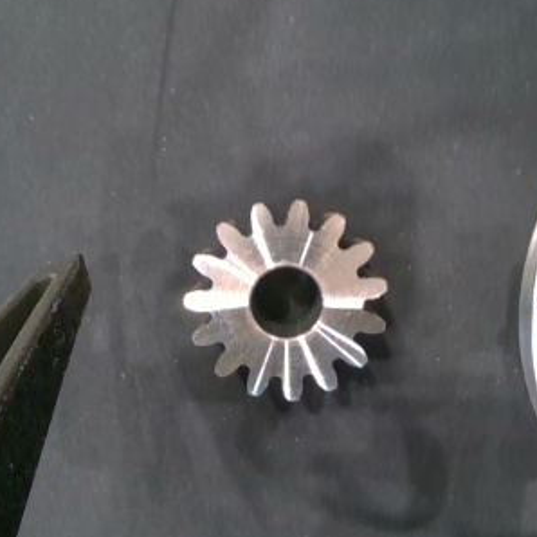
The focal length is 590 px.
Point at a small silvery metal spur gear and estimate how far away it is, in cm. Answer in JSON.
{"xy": [289, 294], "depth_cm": 13.0}
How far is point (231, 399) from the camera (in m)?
0.152
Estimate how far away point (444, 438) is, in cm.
15.3
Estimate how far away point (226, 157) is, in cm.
14.2
